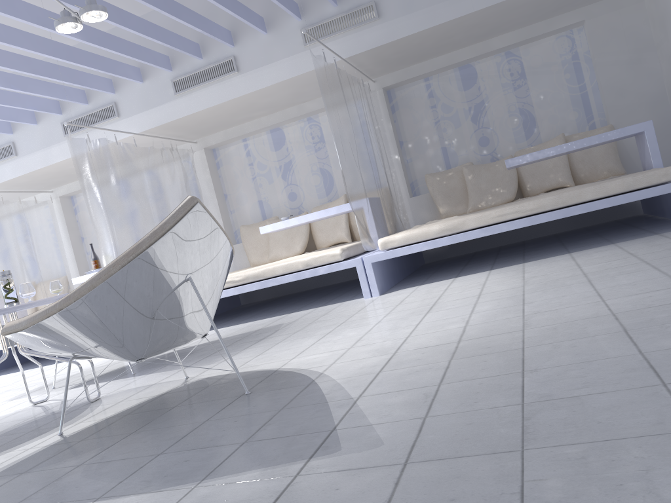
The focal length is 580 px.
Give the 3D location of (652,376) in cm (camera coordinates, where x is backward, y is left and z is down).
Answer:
(-129, -71, 28)

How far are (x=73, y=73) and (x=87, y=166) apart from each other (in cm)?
105

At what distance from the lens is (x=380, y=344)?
241 centimetres

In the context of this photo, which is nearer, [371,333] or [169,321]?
[169,321]

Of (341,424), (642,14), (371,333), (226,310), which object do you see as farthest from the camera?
(226,310)

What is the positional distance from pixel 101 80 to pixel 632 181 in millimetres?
4829

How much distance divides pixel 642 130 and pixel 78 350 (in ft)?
13.3

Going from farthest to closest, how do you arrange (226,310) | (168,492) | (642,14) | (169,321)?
(226,310) > (642,14) > (169,321) > (168,492)

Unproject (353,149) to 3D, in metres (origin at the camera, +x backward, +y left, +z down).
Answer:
(-4.70, -0.15, -0.83)

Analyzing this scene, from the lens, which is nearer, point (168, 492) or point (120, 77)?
point (168, 492)

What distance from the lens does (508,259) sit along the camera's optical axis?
4459 mm

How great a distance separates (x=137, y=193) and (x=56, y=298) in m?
3.03

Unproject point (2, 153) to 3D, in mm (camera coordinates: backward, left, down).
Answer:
(-6390, 3657, -1077)

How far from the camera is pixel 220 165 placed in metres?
6.94

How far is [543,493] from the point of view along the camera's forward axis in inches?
36.0

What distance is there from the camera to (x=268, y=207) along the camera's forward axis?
6.80 metres

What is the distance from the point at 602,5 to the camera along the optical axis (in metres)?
5.35

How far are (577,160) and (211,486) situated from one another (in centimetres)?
500

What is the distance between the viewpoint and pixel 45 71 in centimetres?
505

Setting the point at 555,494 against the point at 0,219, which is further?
the point at 0,219

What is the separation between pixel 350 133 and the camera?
4711 mm

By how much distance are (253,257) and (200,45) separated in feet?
7.51

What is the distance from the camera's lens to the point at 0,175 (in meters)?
6.46
